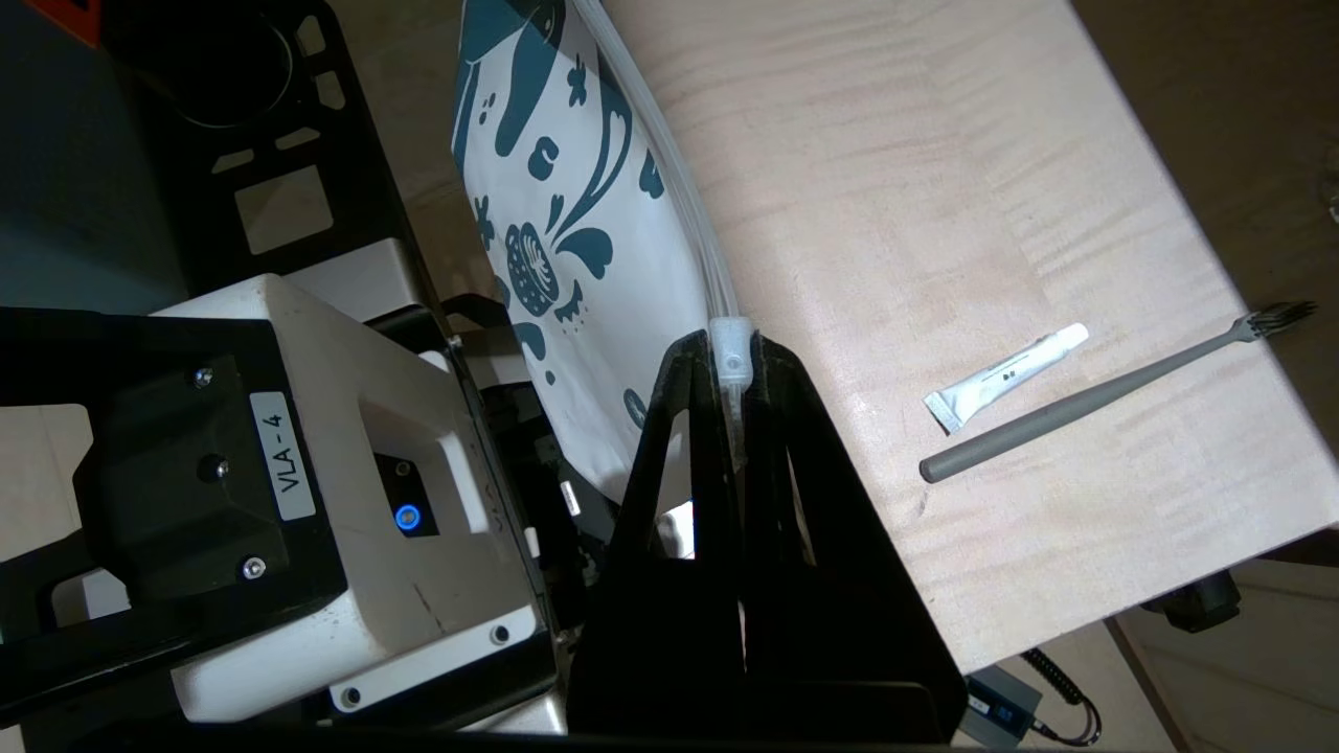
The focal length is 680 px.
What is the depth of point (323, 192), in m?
0.481
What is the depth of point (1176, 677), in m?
0.866
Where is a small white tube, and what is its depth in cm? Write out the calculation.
Position in the image: (955, 404)
Edge pixels: (935, 417), (1076, 323)
Size in pixels = √((1076 - 935)² + (417 - 323)²) = 169 px
Real size ≈ 7.3 cm
Distance = focal length · real size / size in pixels = 680 · 7.3 / 169 = 29.4 cm
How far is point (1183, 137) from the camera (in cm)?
31.1
